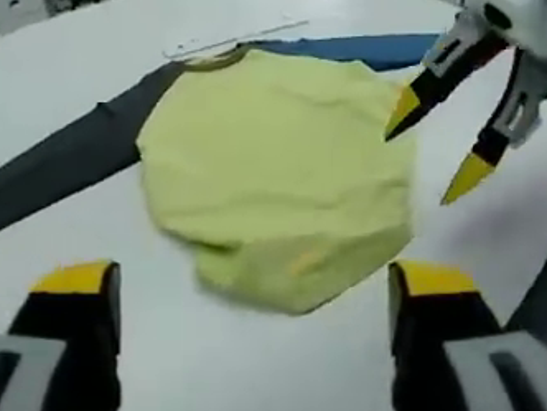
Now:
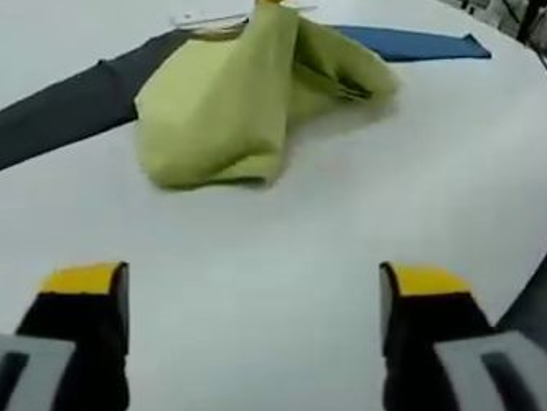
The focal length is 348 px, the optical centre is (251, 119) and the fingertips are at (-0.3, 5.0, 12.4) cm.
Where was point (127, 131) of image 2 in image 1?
[132, 173]
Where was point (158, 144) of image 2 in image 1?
[164, 184]
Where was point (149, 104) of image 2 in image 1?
[150, 144]
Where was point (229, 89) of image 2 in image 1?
[228, 119]
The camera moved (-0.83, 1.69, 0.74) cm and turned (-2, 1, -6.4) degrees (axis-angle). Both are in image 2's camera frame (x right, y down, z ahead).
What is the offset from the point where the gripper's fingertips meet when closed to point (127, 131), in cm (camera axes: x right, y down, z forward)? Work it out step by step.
Same point in image 1: (132, 173)
Lens distortion: too large to triangulate
Depth: about 33.0 cm
Right of the camera: about -12.3 cm
Down from the camera: about 1.1 cm
From the fingertips = (right, down, depth) - fingertips = (-12.3, 1.1, 33.0) - (-0.3, 5.0, 12.4) = (-12.0, -3.9, 20.6) cm
Would closing now pinch that exact spot? no
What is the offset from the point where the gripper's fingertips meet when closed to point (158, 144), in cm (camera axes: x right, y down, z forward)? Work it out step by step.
Same point in image 1: (164, 184)
Lens distortion: too large to triangulate
Depth: about 30.3 cm
Right of the camera: about -8.3 cm
Down from the camera: about 2.2 cm
From the fingertips = (right, down, depth) - fingertips = (-8.3, 2.2, 30.3) - (-0.3, 5.0, 12.4) = (-8.0, -2.8, 17.9) cm
Would closing now pinch that exact spot? no
